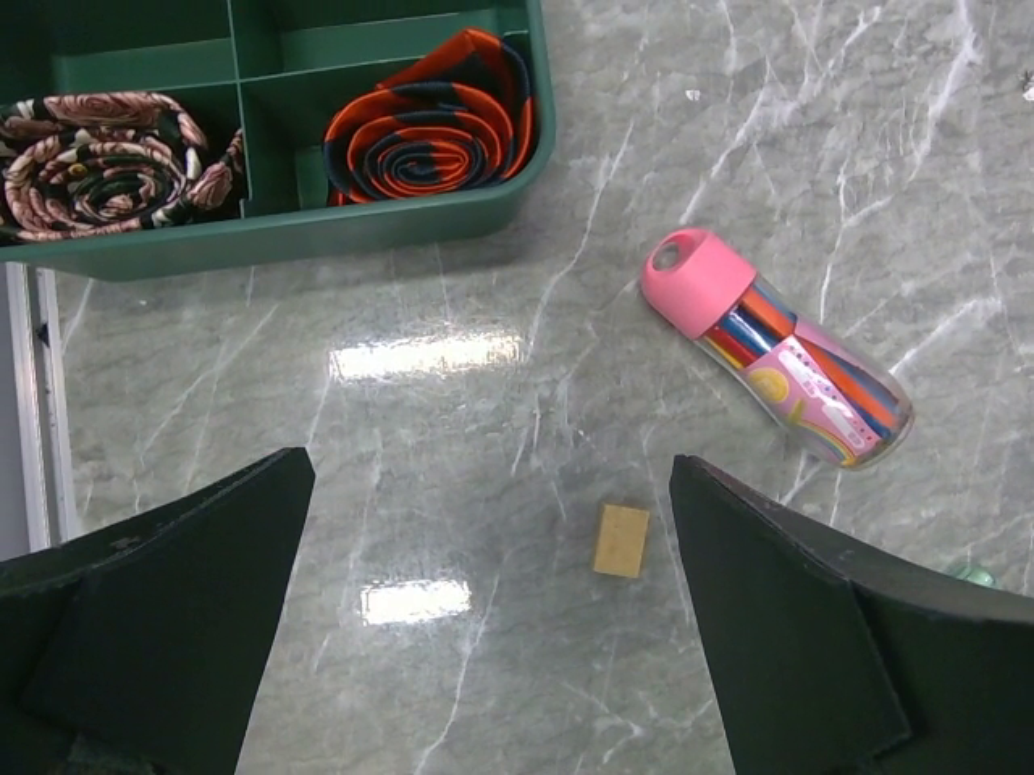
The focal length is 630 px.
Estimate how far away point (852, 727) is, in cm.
7.0
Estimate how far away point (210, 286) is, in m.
0.308
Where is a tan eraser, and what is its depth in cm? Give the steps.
Pixel: (622, 525)
Edge pixels: (615, 573), (626, 506)
Size in the image = √((626 - 615)² + (573 - 506)²) = 68 px
Real size ≈ 3.2 cm
Depth = focal length × real size / size in the image = 630 × 3.2 / 68 = 29.6 cm
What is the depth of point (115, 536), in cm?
9.0
